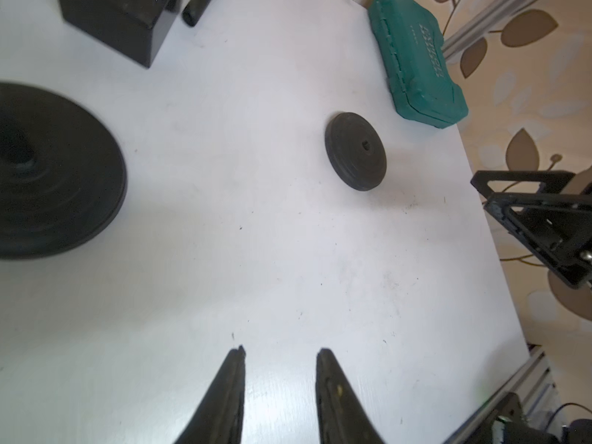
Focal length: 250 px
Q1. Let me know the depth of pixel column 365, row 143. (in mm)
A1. Close to 363 mm.

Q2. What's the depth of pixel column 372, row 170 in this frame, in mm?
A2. The depth is 356 mm.

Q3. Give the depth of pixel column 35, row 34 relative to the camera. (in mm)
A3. About 183 mm.

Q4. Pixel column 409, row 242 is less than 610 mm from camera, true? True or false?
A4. true

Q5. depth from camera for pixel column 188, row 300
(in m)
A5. Somewhere near 0.200 m.

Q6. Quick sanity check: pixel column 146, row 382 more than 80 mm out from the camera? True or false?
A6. true

